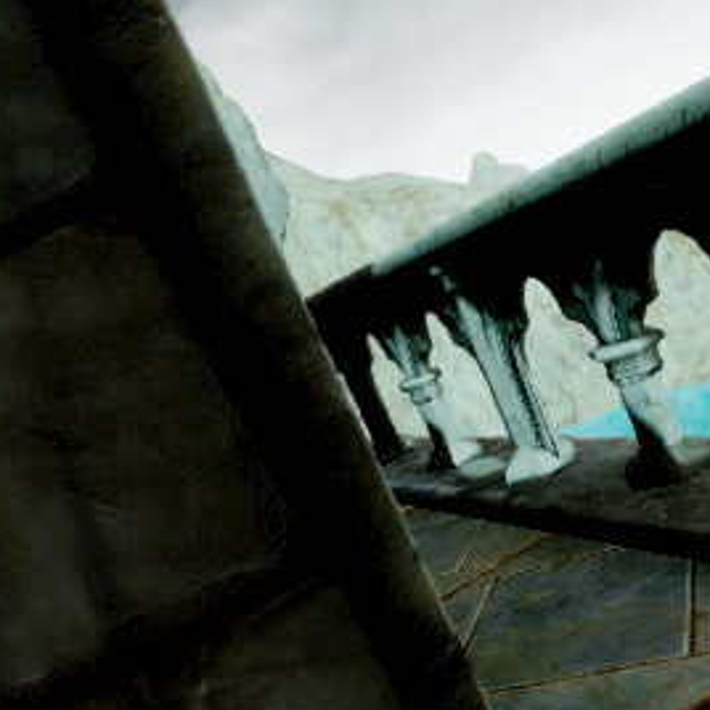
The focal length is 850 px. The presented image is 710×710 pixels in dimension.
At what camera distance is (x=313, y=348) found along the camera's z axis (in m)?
0.99

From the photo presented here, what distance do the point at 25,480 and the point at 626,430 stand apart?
28.3 meters

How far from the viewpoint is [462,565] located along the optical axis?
3.74 m

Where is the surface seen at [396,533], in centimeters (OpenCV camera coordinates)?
(5, 22, 100)

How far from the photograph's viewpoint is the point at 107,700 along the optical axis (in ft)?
2.89

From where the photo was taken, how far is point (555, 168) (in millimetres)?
3047

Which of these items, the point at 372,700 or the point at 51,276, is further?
the point at 372,700

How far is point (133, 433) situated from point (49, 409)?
0.09 m

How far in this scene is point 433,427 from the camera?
517cm

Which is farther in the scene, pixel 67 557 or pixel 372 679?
pixel 372 679

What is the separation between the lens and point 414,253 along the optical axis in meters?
4.21

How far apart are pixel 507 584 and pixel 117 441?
2680 mm

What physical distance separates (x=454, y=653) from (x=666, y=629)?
1.73m

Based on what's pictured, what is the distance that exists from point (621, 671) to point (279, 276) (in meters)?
1.89

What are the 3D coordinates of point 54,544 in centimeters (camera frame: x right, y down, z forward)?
(-32, 21, 88)

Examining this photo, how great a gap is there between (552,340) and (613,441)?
26.5m

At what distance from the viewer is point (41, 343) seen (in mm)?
916

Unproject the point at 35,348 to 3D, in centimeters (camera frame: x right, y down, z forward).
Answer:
(-34, 0, 91)

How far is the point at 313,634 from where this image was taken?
0.98 m

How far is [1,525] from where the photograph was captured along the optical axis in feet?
2.85
